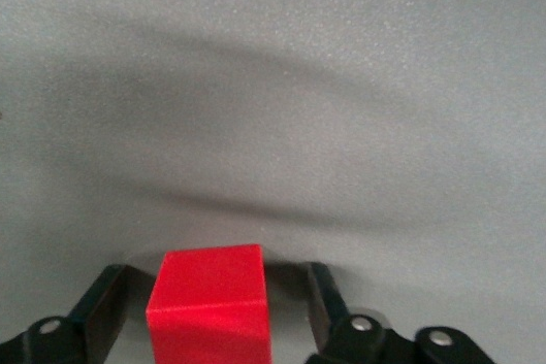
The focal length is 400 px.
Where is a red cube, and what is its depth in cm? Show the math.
Pixel: (206, 311)
Endpoints: (148, 326), (269, 317)
Size in the image = √((269 - 148)² + (326 - 317)²) = 121 px
Physical size ≈ 3.5 cm
Distance from the camera = focal length · physical size / size in the image = 400 · 3.5 / 121 = 11.6 cm
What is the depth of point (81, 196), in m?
0.143
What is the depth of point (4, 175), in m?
0.141
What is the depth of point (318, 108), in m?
0.138
